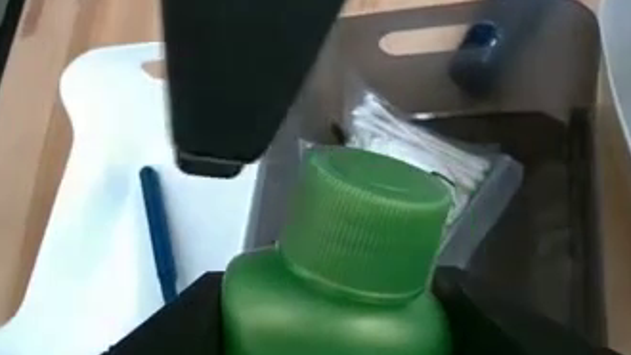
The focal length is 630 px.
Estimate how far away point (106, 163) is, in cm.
38.9
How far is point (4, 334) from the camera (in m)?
0.314
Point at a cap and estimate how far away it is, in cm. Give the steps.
Location: (373, 224)
Endpoints: (294, 200), (439, 248)
Size in the image = √((439 - 294)² + (248 - 200)²) = 153 px
True size ≈ 2.2 cm
Distance from the camera = focal length · true size / size in the image = 630 · 2.2 / 153 = 9.1 cm
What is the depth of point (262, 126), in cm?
6.6
